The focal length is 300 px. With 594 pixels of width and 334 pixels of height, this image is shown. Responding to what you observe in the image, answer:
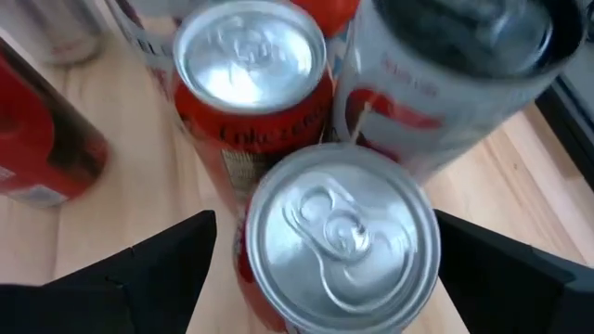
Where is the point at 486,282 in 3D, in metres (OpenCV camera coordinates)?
(0.049, 0.029, 0.077)

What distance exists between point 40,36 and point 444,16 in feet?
0.897

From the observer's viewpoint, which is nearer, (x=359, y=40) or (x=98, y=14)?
(x=359, y=40)

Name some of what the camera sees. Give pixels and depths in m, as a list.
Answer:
- silver pull-tab lid (342, 236): 0.084 m
- silver-and-red can (436, 83): 0.075 m

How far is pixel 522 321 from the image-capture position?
2.61 inches

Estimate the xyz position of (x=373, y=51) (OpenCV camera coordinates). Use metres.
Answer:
(0.022, -0.032, 0.082)

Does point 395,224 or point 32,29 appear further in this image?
point 32,29

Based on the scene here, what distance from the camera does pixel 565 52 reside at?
0.242ft

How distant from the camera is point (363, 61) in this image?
8.7 centimetres

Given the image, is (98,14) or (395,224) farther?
(98,14)

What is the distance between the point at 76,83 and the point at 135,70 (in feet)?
0.154

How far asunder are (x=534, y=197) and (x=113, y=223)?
0.306 metres

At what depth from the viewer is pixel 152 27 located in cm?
12.6

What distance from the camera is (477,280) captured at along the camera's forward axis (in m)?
0.080

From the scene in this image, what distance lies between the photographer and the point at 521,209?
0.731ft

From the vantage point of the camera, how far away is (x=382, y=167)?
0.094m

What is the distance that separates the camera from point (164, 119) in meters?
0.236
